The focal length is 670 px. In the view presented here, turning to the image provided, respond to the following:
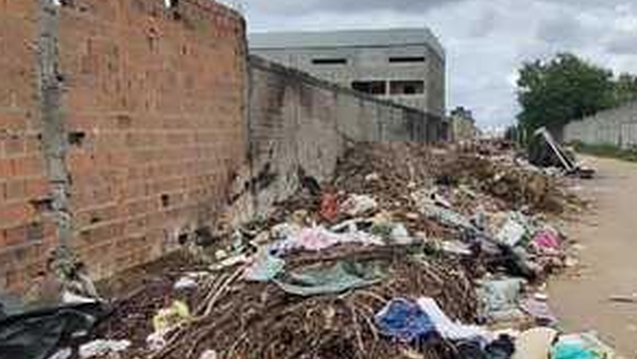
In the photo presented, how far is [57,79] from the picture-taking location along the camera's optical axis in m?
5.15

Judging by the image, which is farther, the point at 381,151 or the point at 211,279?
the point at 381,151

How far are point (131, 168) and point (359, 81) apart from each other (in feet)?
135

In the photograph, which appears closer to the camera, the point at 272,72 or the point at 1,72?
the point at 1,72

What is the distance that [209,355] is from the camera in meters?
3.81

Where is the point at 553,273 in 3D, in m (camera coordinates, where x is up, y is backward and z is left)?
(-1.05, -7.19, -2.64)

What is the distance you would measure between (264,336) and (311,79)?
7662 millimetres

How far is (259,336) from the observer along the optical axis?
12.7ft

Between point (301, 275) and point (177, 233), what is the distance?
2.46m

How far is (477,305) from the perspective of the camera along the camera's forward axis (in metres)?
5.17

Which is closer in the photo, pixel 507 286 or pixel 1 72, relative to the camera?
pixel 1 72

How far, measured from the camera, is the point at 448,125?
119 ft

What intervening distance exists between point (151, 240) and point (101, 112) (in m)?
1.29

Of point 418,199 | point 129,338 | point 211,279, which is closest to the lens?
point 129,338

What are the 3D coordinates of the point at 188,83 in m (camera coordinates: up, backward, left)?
(0.93, -7.03, 1.23)

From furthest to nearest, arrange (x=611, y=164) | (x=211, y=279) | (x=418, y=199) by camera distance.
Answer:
1. (x=611, y=164)
2. (x=418, y=199)
3. (x=211, y=279)

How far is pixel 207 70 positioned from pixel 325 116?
450 centimetres

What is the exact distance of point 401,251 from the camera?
5.51 metres

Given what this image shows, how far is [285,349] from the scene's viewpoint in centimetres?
378

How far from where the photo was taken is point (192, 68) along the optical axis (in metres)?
7.13

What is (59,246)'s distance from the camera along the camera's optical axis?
16.8 feet

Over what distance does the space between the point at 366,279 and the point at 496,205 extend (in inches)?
273

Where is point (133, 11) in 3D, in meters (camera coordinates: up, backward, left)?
(1.39, -6.14, 1.50)
